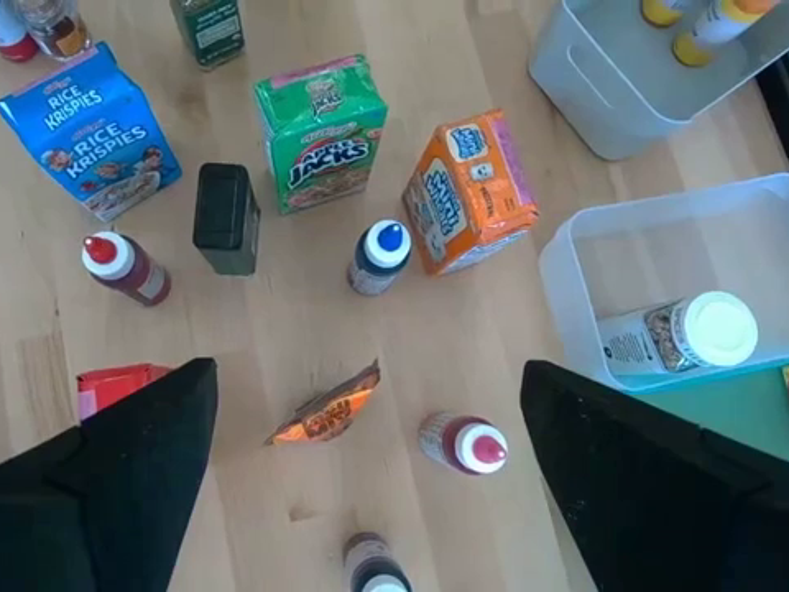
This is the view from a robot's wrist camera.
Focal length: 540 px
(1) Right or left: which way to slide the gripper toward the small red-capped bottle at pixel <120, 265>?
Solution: The small red-capped bottle at pixel <120, 265> lies to the gripper's left.
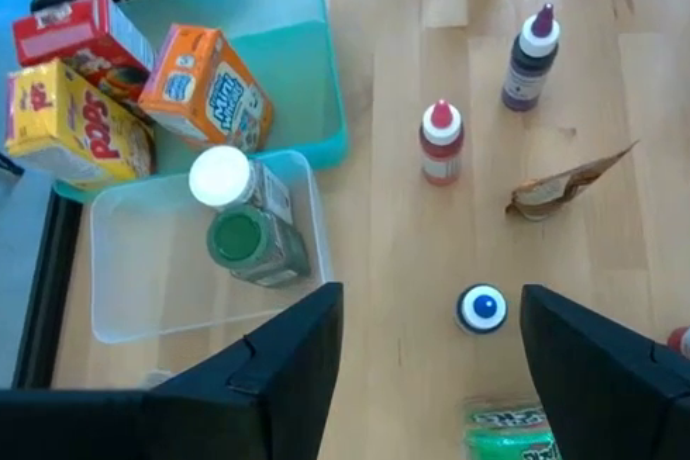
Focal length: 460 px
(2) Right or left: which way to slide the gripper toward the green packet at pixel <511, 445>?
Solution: The green packet at pixel <511, 445> lies to the gripper's right.
